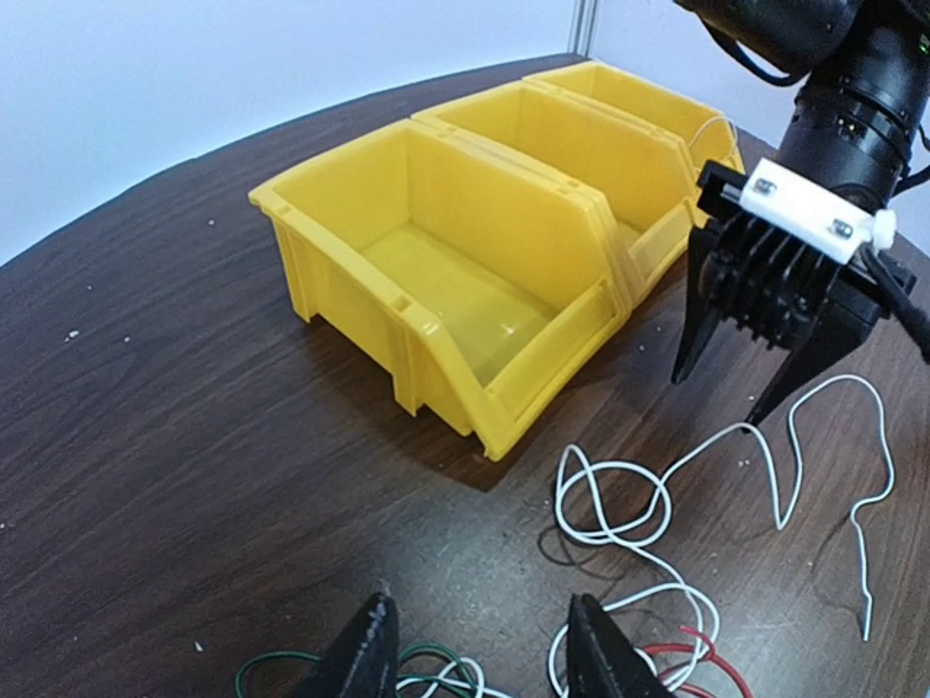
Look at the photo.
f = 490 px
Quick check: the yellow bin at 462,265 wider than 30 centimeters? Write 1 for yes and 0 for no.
0

